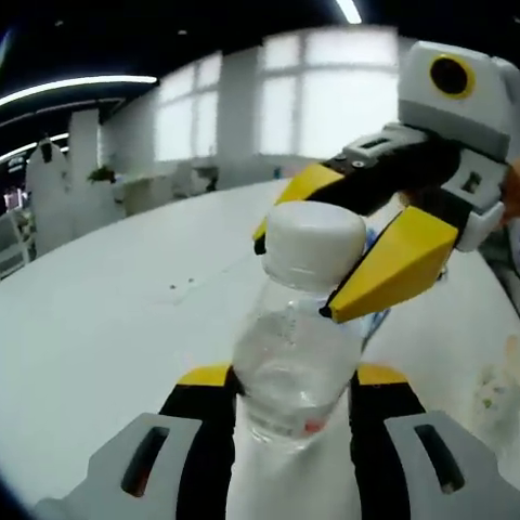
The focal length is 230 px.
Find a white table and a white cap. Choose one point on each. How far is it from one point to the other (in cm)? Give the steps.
White table: at (100, 325), depth ≈ 24.1 cm
White cap: at (314, 241), depth ≈ 6.5 cm
Gap in the image plane ≈ 28.6 cm
Depth gap = 24.1 − 6.5 = 17.6 cm
Straight-line distance = √(gap in the image plane² + depth gap²) = √(28.6² + 17.6²) = 33.6 cm
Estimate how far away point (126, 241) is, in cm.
51.5
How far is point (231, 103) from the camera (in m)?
2.48
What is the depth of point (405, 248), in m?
0.07
